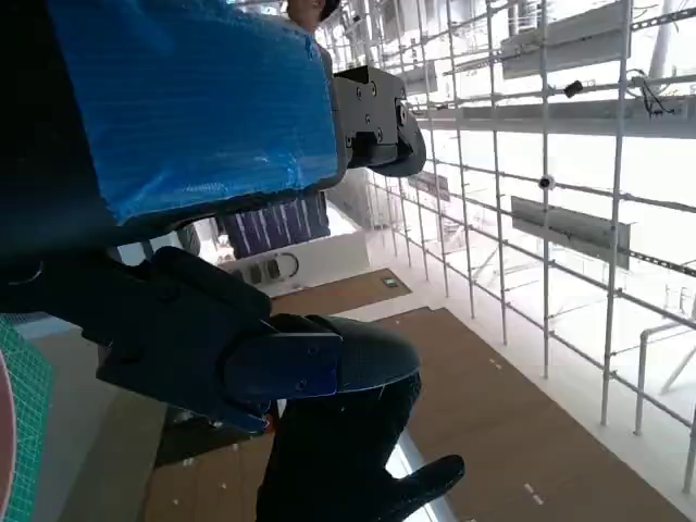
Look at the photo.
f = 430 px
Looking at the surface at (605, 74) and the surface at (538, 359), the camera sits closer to the surface at (605, 74).
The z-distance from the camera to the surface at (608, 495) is 2.23 m.
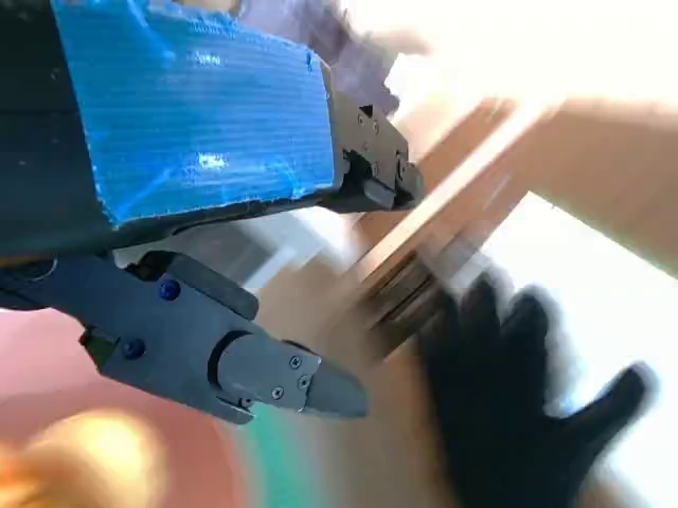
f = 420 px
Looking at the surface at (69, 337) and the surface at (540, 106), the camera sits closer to the surface at (69, 337).
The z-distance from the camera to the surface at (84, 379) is 0.27 m.
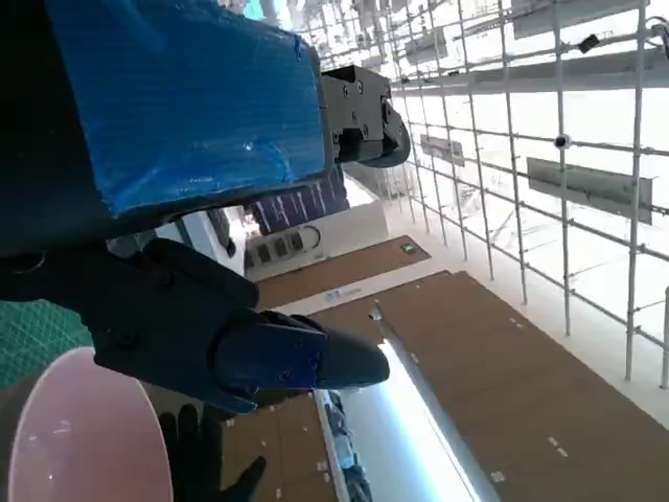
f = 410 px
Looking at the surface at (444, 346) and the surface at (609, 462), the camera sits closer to the surface at (609, 462).
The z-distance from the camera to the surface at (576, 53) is 2.62 m.
